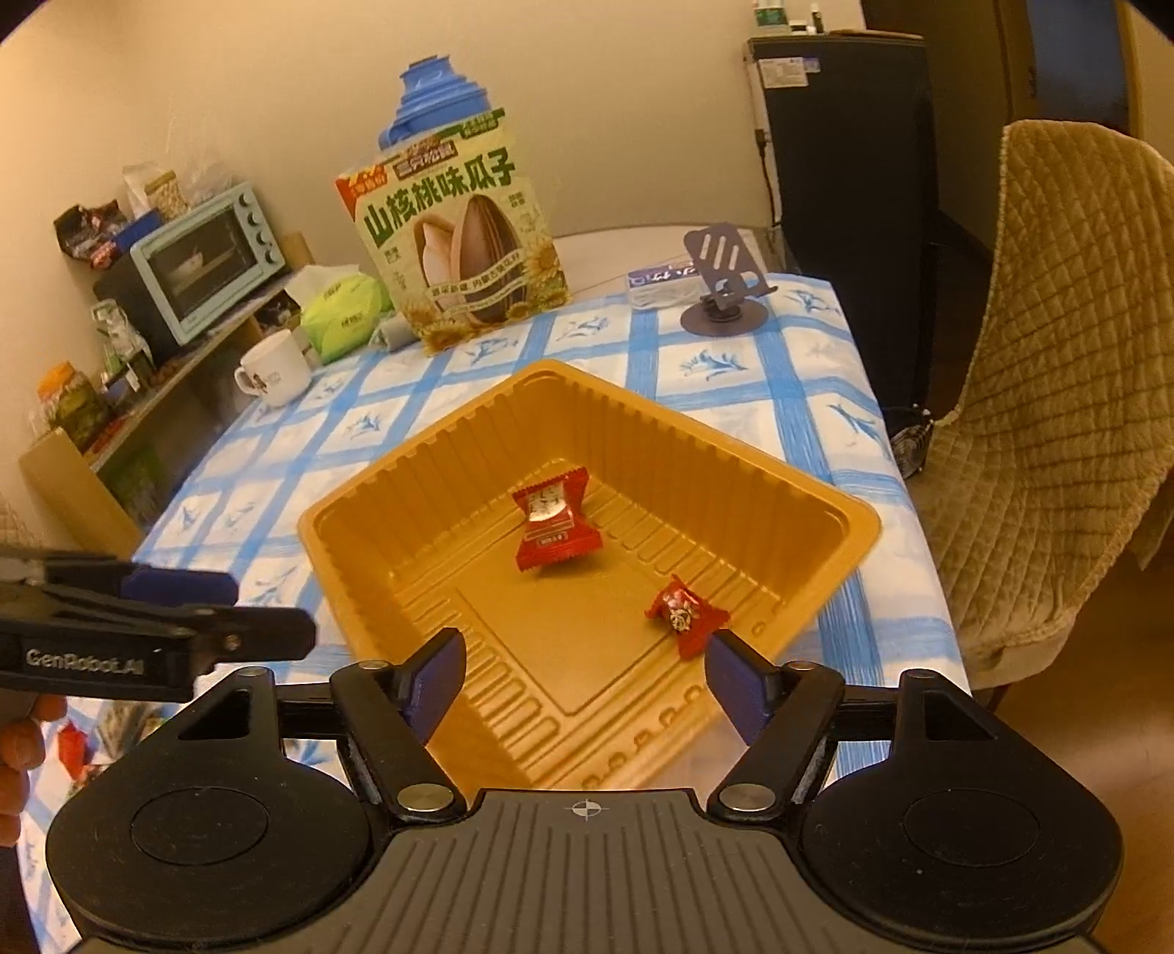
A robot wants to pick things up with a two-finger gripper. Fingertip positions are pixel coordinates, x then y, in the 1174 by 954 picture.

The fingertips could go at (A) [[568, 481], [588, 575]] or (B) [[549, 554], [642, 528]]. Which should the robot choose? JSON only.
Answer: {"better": "A", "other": "finger_hits_object"}

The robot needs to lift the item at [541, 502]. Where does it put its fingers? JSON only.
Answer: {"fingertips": [[518, 539], [605, 516]]}

